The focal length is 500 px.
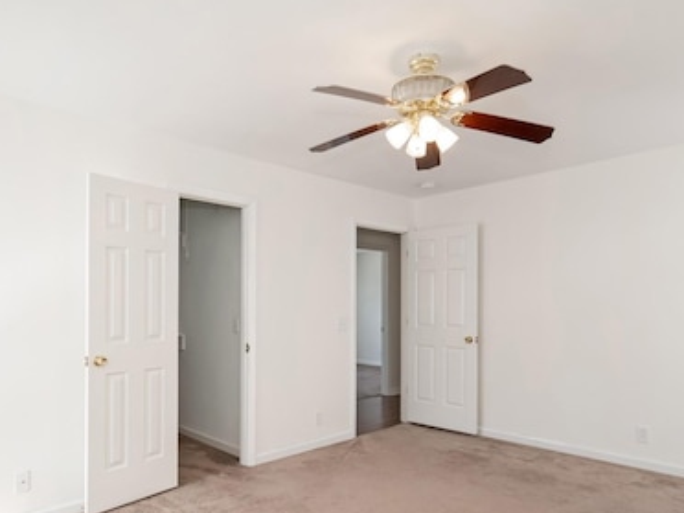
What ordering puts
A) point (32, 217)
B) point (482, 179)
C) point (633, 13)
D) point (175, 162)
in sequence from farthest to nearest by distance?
point (482, 179) > point (175, 162) > point (32, 217) > point (633, 13)

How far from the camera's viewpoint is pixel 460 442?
4.60 m

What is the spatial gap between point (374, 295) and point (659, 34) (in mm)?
8106

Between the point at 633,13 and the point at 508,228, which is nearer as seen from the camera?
the point at 633,13

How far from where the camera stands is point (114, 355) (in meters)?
3.21

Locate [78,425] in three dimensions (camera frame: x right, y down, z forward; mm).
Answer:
(-1685, 1092, 3122)

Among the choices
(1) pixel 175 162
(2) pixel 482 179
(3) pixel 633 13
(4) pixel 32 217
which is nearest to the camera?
(3) pixel 633 13

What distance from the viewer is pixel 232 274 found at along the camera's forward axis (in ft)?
14.6

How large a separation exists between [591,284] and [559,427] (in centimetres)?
130

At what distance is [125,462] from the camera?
319cm

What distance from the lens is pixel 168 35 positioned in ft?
7.68

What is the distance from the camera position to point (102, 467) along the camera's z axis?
10.0 feet

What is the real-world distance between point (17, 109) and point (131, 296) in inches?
50.1

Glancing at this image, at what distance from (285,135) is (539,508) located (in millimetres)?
3019

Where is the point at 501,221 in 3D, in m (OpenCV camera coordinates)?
(1.55, -0.32, 4.92)

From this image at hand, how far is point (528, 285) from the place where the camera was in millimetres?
4671

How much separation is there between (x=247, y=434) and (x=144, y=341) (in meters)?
1.21

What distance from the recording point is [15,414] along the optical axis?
9.47ft

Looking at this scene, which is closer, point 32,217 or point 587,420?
point 32,217

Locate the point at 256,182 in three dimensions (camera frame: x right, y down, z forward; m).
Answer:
(-0.70, -0.58, 4.20)

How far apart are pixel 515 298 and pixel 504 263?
358 millimetres

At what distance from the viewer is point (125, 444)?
3202mm

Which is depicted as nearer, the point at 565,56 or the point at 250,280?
the point at 565,56
